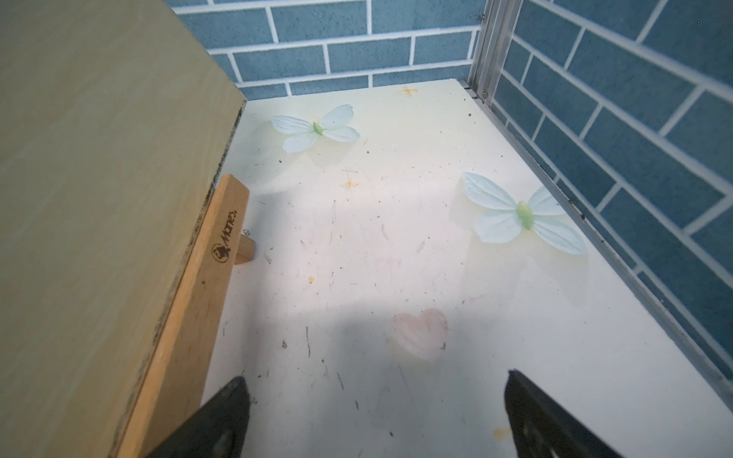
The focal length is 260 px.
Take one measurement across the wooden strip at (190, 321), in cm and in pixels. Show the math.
True size ≈ 2.3 cm
Edge pixels: (168, 314), (216, 331)
Size in pixels = √((216 - 168)² + (331 - 314)²) = 51 px
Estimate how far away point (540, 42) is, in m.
0.317
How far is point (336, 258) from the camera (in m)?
0.204
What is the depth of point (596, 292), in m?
0.185
